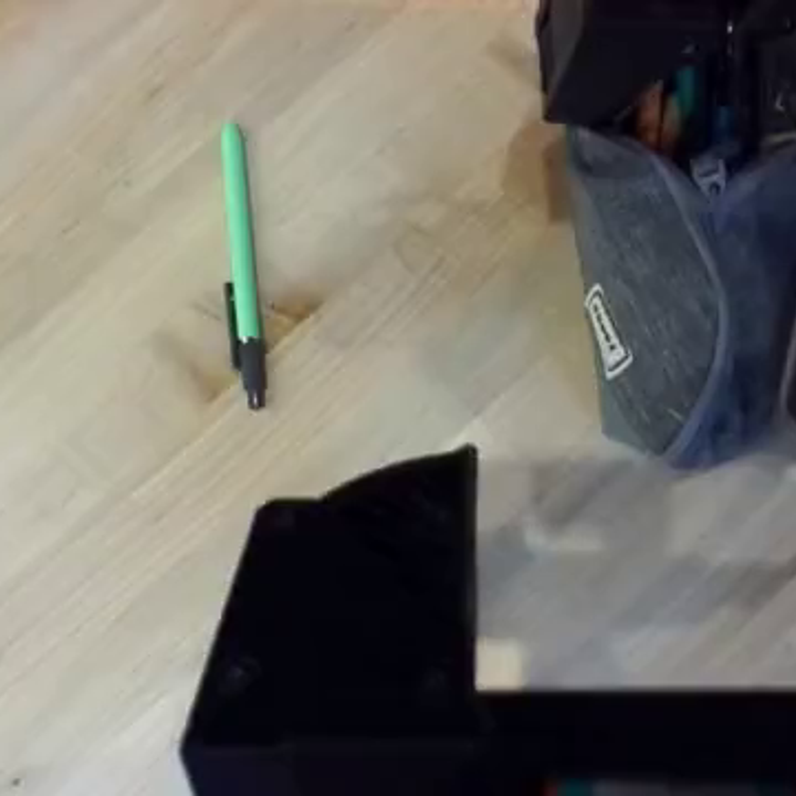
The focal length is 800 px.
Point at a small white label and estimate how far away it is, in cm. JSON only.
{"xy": [615, 357], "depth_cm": 34.4}
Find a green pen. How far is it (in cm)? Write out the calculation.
Location: (244, 308)
Edges: (227, 122), (253, 406)
Span in the image = √((253 - 227)² + (406 - 122)²) = 285 px
Physical span ≈ 14.4 cm
Depth = focal length × physical span / span in the image = 800 × 14.4 / 285 = 40.4 cm
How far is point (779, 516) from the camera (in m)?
0.36
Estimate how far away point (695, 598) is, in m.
0.36
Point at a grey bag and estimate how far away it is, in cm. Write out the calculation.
Location: (699, 262)
Edges: (707, 464), (721, 192)
Span in the image = √((721 - 707)² + (464 - 192)²) = 272 px
Physical span ≈ 10.6 cm
Depth = focal length × physical span / span in the image = 800 × 10.6 / 272 = 31.2 cm
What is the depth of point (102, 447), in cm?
38.8
